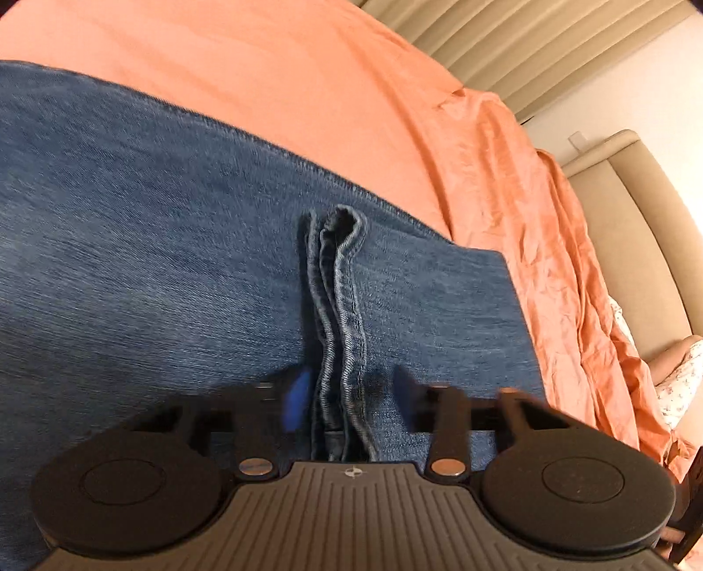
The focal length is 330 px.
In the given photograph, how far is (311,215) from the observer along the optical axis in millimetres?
174

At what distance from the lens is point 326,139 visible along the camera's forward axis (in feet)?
0.819

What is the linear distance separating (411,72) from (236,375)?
1.993 ft

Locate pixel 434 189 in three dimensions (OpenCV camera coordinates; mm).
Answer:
(90, -116, 342)

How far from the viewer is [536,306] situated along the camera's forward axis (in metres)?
0.401

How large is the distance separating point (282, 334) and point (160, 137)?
0.382ft

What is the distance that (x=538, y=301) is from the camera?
1.362 feet

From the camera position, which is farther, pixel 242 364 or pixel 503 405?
pixel 242 364

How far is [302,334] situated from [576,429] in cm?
11.3

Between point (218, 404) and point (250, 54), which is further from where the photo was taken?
point (250, 54)

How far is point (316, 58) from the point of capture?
298 millimetres

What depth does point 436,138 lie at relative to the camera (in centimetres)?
40.5

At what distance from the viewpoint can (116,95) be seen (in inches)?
4.53

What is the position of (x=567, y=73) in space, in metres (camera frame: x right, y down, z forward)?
(0.987, -1.022, 1.006)

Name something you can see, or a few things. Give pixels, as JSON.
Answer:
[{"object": "padded headboard", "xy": [636, 211]}]

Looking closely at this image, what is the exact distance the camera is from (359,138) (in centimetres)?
28.2

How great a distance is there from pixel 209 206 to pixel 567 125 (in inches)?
65.44

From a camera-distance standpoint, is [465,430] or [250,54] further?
[250,54]
